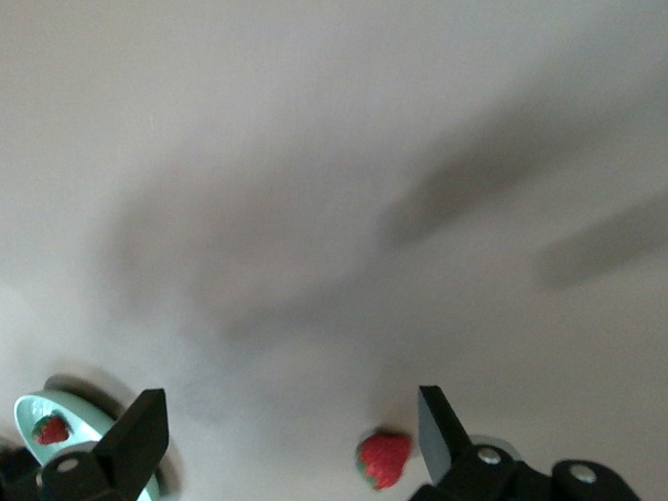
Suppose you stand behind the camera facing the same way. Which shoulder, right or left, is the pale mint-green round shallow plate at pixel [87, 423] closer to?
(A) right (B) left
(B) left
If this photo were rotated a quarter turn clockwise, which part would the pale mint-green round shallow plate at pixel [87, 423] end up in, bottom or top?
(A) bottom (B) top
(B) top
